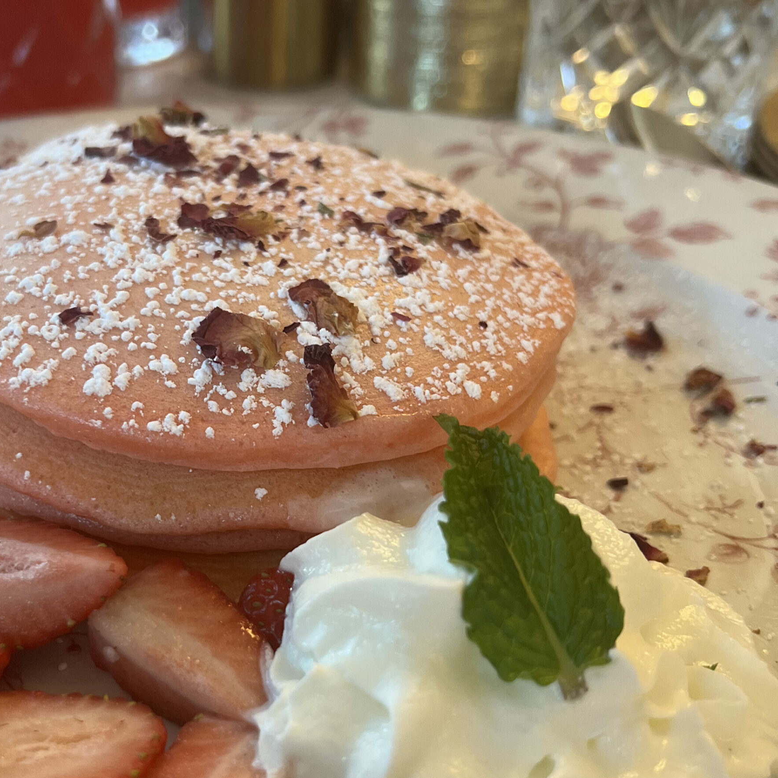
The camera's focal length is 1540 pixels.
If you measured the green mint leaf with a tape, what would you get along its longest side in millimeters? 40
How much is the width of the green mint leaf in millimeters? 19
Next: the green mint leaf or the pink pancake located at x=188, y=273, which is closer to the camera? green mint leaf
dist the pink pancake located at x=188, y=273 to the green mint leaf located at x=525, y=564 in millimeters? 71
